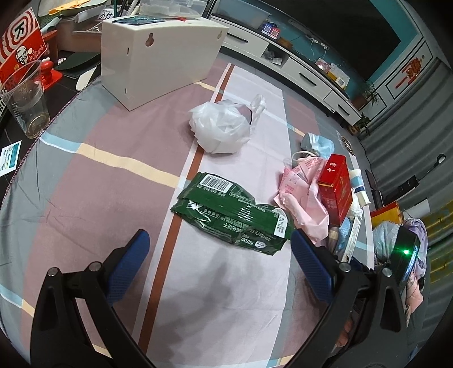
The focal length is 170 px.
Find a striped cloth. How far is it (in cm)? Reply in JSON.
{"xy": [99, 169], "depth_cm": 15.4}
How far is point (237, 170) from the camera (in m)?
0.22
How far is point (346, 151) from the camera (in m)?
0.43
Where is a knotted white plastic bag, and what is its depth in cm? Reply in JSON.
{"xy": [220, 127], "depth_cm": 18.0}
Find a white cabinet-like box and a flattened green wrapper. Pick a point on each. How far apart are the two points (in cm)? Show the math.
White cabinet-like box: pixel (158, 56), depth ≈ 16.2 cm
Flattened green wrapper: pixel (226, 212), depth ≈ 15.8 cm
Gap across the image ≈ 19.8 cm
Depth gap = 16.2 − 15.8 = 0.4 cm
Straight-line distance = √(gap across the image² + depth gap²) = √(19.8² + 0.4²) = 19.8 cm
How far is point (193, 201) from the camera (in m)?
0.17
